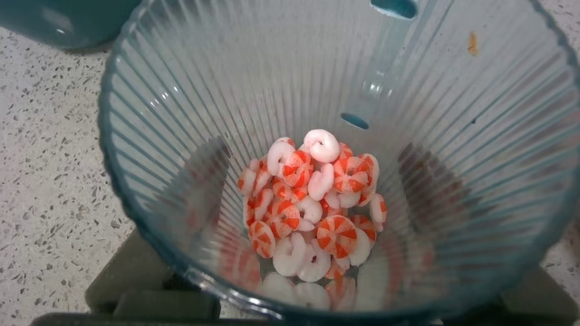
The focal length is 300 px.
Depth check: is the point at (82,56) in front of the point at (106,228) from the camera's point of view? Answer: no
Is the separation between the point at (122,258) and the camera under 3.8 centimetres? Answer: no
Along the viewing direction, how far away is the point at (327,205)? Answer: about 12.3 centimetres
